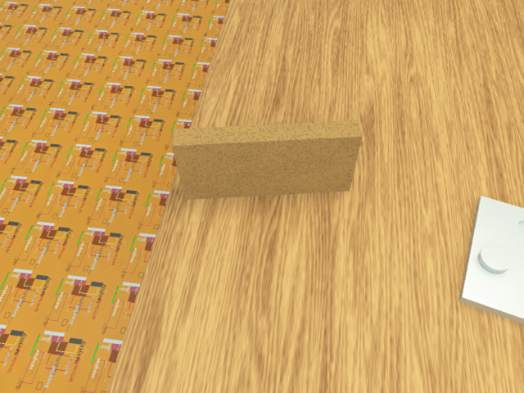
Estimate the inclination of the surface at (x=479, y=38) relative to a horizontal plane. Roughly 0 degrees.
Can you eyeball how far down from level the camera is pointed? Roughly 54 degrees.
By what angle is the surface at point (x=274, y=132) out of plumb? Roughly 90 degrees.
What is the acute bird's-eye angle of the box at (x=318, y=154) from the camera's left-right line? Roughly 3 degrees.
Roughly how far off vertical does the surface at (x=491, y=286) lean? Roughly 90 degrees.
